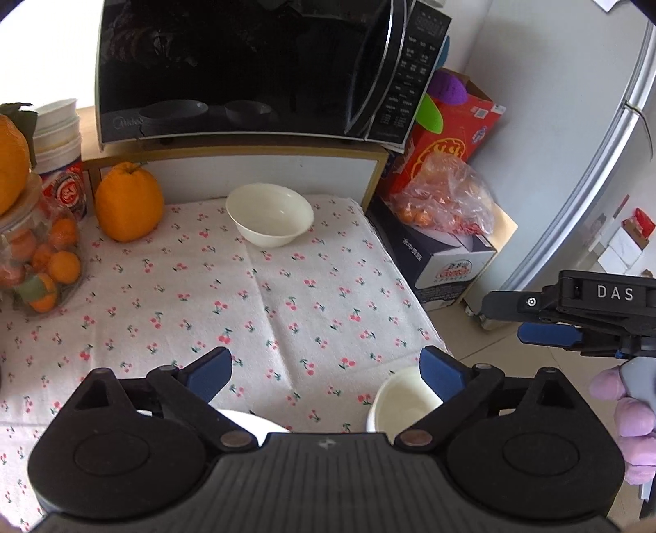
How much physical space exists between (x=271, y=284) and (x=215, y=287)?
0.216ft

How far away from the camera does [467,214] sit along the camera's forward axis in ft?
2.029

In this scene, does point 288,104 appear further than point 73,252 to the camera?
Yes

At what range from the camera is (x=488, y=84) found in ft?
2.031

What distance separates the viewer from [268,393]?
265 mm

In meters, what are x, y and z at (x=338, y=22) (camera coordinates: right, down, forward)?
(0.016, -0.314, 0.276)

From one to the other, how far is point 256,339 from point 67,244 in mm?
244

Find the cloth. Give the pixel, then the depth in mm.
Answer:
[287,295], 349 mm

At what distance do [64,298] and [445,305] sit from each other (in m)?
0.887

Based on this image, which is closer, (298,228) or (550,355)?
(298,228)

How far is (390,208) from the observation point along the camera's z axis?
0.706 m

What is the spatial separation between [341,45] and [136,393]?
0.408m

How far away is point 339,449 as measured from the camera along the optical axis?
0.179ft

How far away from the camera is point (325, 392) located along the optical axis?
28.1cm

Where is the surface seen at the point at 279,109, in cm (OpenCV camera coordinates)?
(-5.8, -21.5, 34.3)

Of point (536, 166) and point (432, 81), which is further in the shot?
point (536, 166)

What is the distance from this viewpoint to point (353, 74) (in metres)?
0.340

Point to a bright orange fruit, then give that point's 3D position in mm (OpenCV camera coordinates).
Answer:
(128,201), at (-227, -89, 289)

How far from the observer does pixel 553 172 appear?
0.541 m
